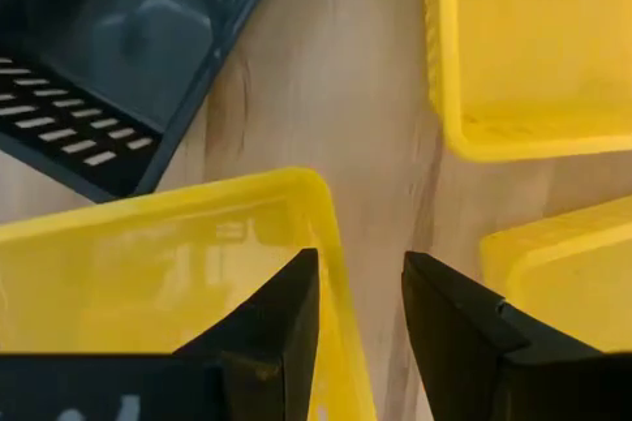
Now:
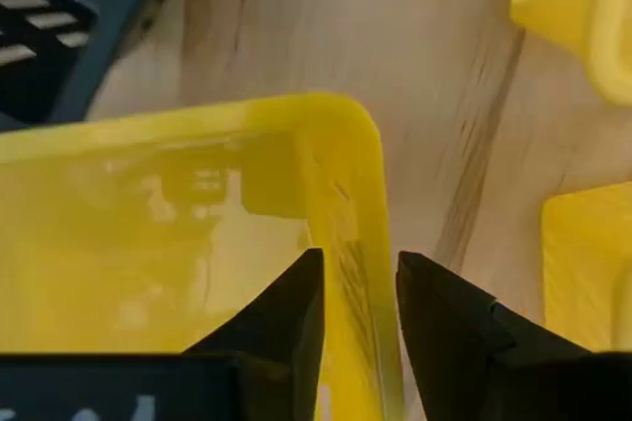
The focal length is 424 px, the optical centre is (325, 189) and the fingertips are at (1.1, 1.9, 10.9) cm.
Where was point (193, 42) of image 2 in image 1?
[213, 140]
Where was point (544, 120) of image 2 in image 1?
[471, 180]
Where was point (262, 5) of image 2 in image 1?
[260, 112]
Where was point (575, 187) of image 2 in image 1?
[503, 226]
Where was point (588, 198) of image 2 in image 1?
[511, 234]
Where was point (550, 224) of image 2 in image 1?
[486, 256]
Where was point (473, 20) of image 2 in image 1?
[407, 113]
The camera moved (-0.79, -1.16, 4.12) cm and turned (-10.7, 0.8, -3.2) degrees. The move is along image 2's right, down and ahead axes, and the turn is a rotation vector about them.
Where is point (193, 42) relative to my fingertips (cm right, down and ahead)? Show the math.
Same point in image 1: (213, 140)
Lens distortion: small
With the camera's turn undone = (213, 140) rotated by (10.7, -0.8, 3.2) degrees = (207, 50)
Shift in x = 207 - 193 = 14 px
Pixels from centre = 207 - 325 = -118 px
Depth = (focal length * move right - pixels from centre * move ahead) / shift = (424 * (-0.79) - (-118) * 4.12) / 14 = (-334.96 - (-486.16)) / 14 = 151.2 / 14 = 10.8 cm
Right of the camera = (x - centre x) * depth / focal length = (193 - 325) * 10.8 / 424 = -3.4 cm
Down from the camera = (y - centre y) * depth / focal length = (42 - 189) * 10.8 / 424 = -3.7 cm
Offset = (right, down, depth) - fingertips = (-3.4, -3.7, 10.8) - (1.1, 1.9, 10.9) = (-4.5, -5.6, -0.1) cm
Is that point where the fingertips would close? no
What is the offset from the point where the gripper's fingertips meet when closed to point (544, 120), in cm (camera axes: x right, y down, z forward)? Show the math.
Same point in image 1: (471, 180)
Lens distortion: small
With the camera's turn undone = (471, 180) rotated by (10.7, -0.8, 3.2) degrees = (470, 108)
Shift in x = 470 - 544 = -74 px
Pixels from centre = 470 - 325 = 145 px
Depth = (focal length * move right - pixels from centre * move ahead) / shift = (424 * (-0.79) - 145 * 4.12) / (-74) = (-334.96 - 597.4) / (-74) = -932.36 / (-74) = 12.6 cm
Right of the camera = (x - centre x) * depth / focal length = (544 - 325) * 12.6 / 424 = 6.5 cm
Down from the camera = (y - centre y) * depth / focal length = (120 - 189) * 12.6 / 424 = -2.1 cm
Offset = (right, down, depth) - fingertips = (6.5, -2.1, 12.6) - (1.1, 1.9, 10.9) = (5.4, -4.0, 1.7) cm
Is that point where the fingertips would close? no
